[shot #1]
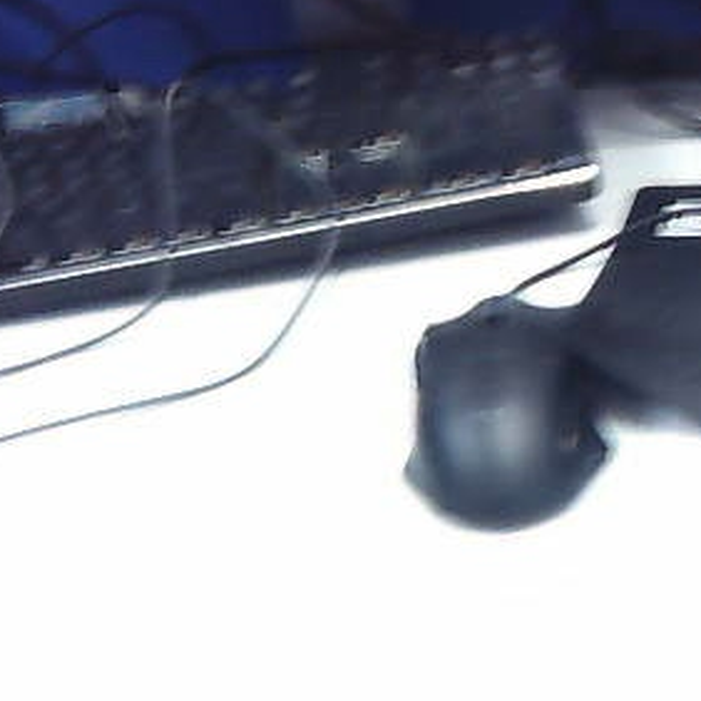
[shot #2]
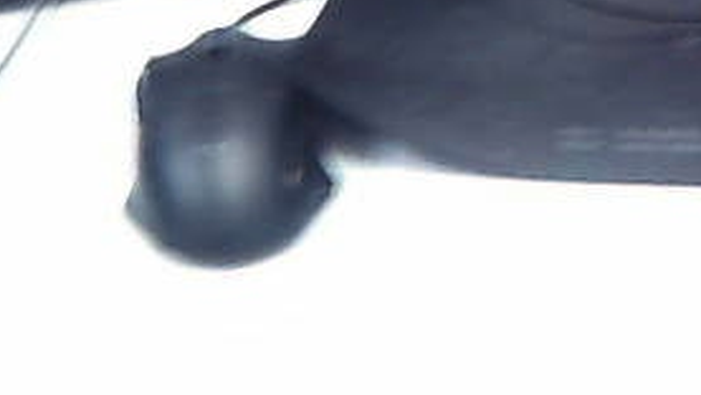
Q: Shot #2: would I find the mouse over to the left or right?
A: left
